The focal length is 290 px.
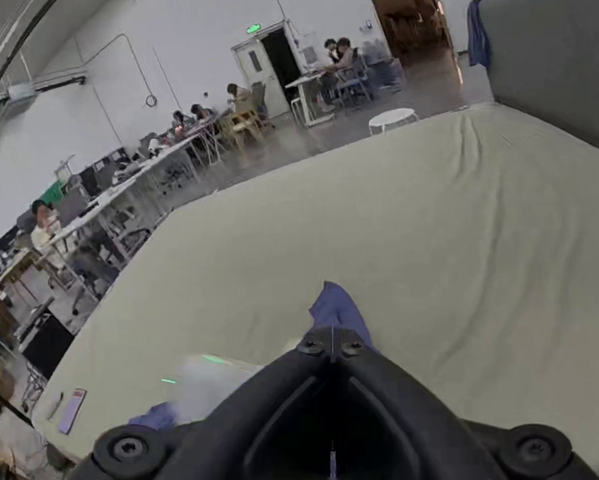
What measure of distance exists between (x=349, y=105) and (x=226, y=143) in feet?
8.853

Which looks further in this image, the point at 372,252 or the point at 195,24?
the point at 195,24

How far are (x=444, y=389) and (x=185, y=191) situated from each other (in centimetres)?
472.8

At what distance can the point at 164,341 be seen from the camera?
2.451ft

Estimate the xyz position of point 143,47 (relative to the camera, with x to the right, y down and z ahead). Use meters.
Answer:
(-4.379, -4.933, 6.054)

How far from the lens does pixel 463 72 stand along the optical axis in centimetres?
407.8

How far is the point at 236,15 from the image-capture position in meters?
5.510

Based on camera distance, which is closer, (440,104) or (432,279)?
(432,279)

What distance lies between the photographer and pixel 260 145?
4947 mm

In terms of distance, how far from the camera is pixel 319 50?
19.268 ft

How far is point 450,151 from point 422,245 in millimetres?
502

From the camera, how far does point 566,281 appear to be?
0.373m

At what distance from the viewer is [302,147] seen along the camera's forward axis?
367.3 centimetres

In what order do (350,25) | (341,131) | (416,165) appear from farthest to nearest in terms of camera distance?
(350,25), (341,131), (416,165)

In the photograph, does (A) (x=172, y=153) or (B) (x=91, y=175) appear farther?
(B) (x=91, y=175)

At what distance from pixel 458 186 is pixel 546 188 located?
253 millimetres

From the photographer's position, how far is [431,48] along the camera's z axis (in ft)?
19.144

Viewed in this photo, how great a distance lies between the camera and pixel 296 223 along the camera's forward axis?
3.204 feet

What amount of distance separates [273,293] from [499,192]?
0.641m

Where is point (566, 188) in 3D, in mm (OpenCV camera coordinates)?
(659, -104, 514)

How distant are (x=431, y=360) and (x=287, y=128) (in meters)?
5.249

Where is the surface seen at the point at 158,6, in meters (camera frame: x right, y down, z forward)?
(-3.893, -5.764, 5.402)

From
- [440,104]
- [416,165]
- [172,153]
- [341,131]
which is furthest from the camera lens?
[341,131]
